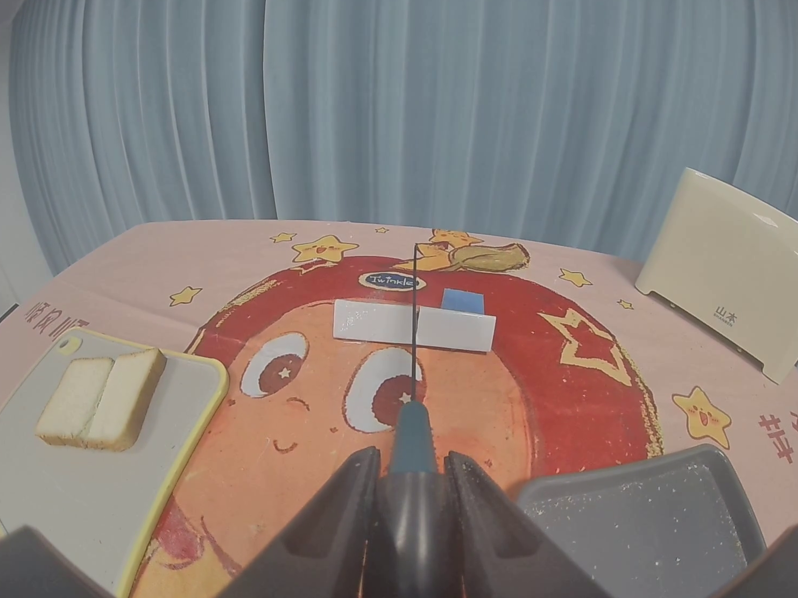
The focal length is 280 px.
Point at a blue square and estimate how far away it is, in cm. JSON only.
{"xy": [459, 301], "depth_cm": 25.3}
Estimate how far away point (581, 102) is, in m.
0.615
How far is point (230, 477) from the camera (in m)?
0.116
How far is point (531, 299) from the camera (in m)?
0.264
